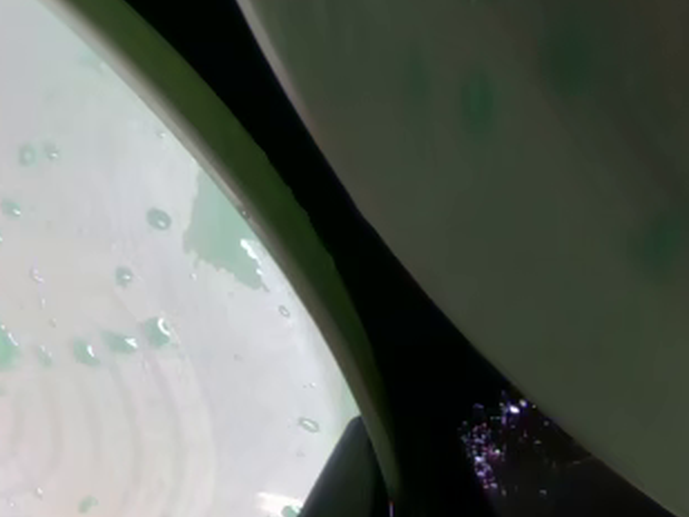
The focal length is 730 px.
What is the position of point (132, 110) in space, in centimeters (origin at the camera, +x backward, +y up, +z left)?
(-8.7, 1.8, 2.5)

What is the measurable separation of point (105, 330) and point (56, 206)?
0.02 m

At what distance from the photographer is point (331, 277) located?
90 mm

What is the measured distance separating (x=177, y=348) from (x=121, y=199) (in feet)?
0.08

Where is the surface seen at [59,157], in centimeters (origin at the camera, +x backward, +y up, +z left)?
(-9.4, 1.3, 3.6)

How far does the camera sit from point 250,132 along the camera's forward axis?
92mm

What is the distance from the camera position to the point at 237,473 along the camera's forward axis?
0.376 feet

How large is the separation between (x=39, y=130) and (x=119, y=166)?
11 millimetres

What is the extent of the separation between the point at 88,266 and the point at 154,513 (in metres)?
0.05

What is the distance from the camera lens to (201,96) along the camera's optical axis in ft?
0.29

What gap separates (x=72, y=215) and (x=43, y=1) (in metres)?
0.03

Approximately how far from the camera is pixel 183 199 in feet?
0.30

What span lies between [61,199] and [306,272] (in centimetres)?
3.5

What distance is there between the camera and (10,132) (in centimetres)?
9.4

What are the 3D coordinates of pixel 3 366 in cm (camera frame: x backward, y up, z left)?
(-12.2, -1.7, 5.5)

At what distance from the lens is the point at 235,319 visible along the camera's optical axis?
0.10 metres

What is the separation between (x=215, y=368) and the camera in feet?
0.34

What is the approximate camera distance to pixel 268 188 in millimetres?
90
